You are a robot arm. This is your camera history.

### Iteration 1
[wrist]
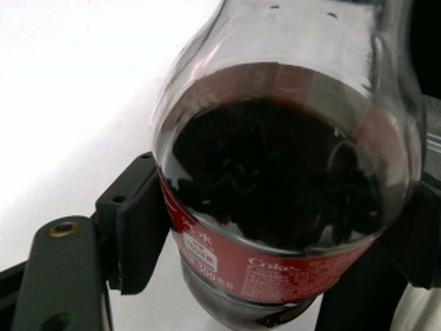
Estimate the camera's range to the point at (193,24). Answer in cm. 33.3cm
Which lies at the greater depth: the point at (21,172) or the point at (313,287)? The point at (21,172)
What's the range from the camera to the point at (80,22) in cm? 33.0cm
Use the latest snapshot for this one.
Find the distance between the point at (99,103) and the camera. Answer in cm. 25.8cm

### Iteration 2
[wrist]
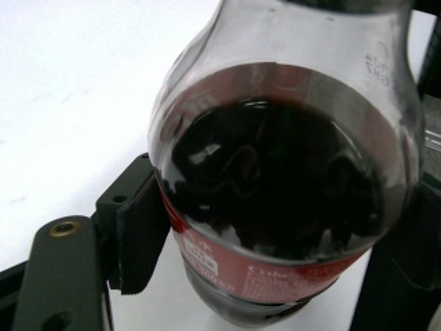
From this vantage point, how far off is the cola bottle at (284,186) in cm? 6.2cm
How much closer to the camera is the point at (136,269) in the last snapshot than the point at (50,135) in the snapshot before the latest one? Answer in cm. 15.5cm
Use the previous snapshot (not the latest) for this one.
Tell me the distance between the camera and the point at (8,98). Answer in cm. 26.1cm

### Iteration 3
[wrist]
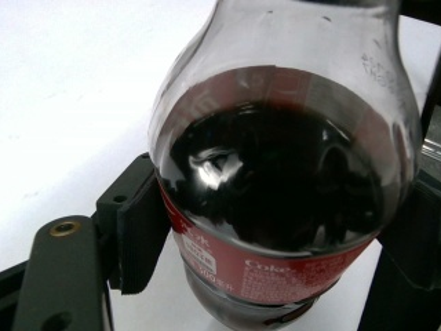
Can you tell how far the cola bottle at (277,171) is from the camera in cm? 6.4cm
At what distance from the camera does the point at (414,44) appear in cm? 30.1cm

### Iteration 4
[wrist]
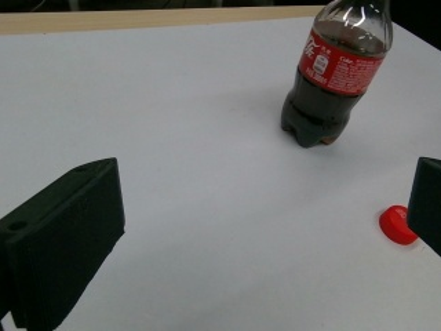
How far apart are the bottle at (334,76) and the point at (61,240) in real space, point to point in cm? 21.6cm
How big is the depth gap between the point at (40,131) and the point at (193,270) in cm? 5.1cm
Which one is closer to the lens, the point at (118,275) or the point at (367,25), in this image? The point at (118,275)
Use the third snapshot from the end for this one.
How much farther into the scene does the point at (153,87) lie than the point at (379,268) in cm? 10.9cm
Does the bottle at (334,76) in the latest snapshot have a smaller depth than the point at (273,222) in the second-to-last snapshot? No
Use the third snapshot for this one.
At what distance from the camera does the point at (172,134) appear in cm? 7.3cm
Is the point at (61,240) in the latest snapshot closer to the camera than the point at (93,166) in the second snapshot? Yes
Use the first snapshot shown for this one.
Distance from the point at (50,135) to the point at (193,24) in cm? 19.2cm
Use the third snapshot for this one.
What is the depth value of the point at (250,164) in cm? 6.5cm
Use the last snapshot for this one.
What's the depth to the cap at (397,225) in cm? 21.6cm
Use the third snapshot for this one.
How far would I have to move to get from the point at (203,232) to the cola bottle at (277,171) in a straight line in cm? 2.2cm
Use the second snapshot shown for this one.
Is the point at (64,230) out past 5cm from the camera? Yes
